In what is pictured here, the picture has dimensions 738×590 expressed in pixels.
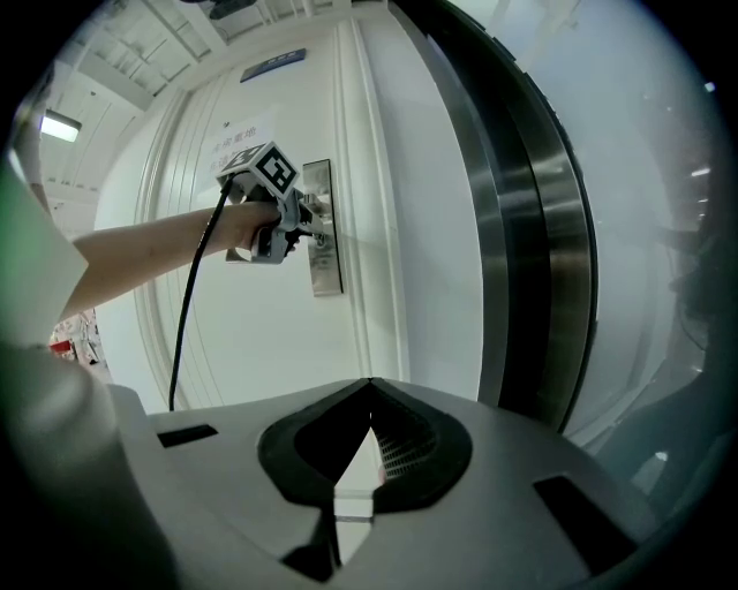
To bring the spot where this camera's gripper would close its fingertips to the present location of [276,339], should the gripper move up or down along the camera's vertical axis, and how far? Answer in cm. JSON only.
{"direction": "down", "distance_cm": 6.7}

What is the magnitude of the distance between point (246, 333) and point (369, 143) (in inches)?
21.91

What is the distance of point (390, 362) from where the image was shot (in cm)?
34.9

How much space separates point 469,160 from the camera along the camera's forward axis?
11.75 inches

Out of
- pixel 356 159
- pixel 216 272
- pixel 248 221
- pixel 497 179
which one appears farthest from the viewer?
pixel 216 272

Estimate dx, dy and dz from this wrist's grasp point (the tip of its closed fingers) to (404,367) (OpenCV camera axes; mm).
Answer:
(81, 102, 234)

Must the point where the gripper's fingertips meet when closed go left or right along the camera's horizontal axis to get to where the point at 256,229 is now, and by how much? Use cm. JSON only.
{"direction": "left", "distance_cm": 13.6}

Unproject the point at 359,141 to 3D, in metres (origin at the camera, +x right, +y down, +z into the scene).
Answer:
(-0.020, -0.335, 0.313)

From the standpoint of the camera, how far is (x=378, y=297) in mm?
339

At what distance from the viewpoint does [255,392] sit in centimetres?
42.6

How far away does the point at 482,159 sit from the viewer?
261 millimetres

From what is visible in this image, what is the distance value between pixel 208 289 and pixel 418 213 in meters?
0.601

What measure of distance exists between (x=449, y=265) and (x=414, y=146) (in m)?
0.284

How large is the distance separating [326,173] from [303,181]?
0.060 m

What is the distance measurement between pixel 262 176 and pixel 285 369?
1.411ft

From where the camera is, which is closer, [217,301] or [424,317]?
[424,317]

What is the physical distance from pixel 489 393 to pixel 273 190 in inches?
21.45

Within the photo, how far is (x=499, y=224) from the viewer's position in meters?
0.264

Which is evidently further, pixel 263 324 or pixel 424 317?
pixel 263 324

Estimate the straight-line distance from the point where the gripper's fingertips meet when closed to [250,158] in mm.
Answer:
245

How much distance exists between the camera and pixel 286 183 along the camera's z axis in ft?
0.621

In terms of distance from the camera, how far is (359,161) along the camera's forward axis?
0.319m

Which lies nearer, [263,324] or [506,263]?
[506,263]

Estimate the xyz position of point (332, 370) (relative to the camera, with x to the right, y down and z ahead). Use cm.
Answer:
(-8.8, 19.2, 40.3)

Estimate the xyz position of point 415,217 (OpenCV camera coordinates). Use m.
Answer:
(0.098, -0.156, 0.338)

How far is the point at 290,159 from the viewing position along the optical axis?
365 mm

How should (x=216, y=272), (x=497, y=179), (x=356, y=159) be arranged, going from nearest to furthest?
(x=497, y=179), (x=356, y=159), (x=216, y=272)
